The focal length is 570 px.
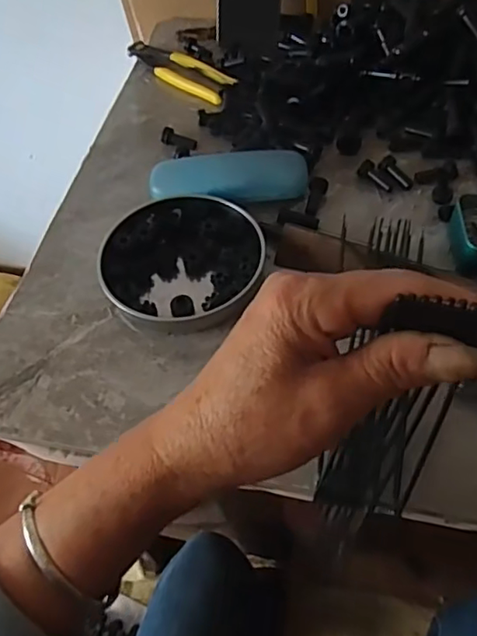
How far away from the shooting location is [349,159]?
0.588 metres

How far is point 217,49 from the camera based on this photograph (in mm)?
720

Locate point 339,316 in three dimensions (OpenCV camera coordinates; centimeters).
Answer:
(3.7, -0.1, 21.1)

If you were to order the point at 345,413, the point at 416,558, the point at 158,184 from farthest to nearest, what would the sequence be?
the point at 416,558 → the point at 158,184 → the point at 345,413

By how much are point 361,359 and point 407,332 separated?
0.020 metres

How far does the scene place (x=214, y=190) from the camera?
1.746ft

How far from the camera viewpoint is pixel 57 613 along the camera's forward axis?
0.232 metres

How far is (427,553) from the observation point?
1.079 metres

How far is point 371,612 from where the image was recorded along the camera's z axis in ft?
3.480

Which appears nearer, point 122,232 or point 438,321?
point 438,321

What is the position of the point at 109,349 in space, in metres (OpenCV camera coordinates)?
(-0.105, 0.025, 0.467)

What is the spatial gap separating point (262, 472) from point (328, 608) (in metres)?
0.968

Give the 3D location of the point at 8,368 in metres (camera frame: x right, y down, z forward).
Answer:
(-0.186, 0.041, 0.462)

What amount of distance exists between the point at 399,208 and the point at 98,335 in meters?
0.302

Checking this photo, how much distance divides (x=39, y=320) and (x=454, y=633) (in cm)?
48.9

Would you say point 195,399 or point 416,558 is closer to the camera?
point 195,399

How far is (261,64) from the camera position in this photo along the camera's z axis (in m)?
0.661

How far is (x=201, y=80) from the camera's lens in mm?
674

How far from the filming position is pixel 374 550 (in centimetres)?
107.9

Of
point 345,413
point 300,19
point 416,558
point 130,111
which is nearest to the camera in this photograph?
point 345,413

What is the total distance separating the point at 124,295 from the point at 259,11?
1.477 feet

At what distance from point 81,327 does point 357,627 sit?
85.4cm

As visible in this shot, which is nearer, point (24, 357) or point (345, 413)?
point (345, 413)
